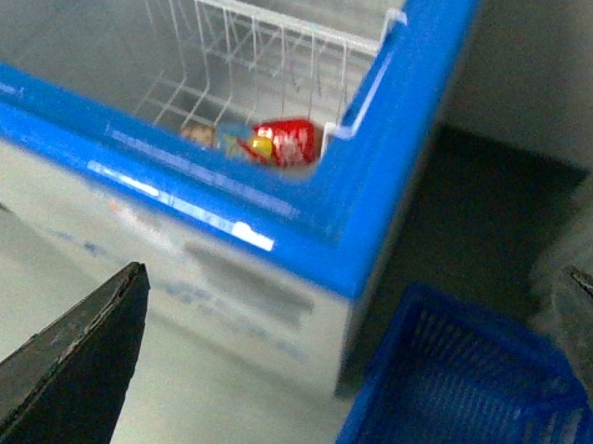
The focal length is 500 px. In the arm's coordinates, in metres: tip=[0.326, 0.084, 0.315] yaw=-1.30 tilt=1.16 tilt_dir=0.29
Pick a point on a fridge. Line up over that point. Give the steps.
Fridge: pixel (157, 180)
Where the gripper would land: (332, 428)
Gap right in the picture ≈ -0.108 m
Gap up in the picture ≈ 0.140 m
Picture right, in the arm's axes = (cos(yaw), sin(yaw)) = (cos(-1.30), sin(-1.30)) = (0.267, -0.964)
Picture up, in the arm's axes = (-sin(yaw), cos(yaw)) = (0.964, 0.267)
Move = gap right * picture right + gap up * picture up = -0.108 * (0.267, -0.964) + 0.140 * (0.964, 0.267) = (0.106, 0.141) m
Target = tip + move = (0.326, 0.084) + (0.106, 0.141) = (0.432, 0.225) m
Distance to move = sqrt(0.106^2 + 0.141^2) = 0.176 m
Lined up before the move (within 0.02 m)? 0.176 >= 0.02, so no
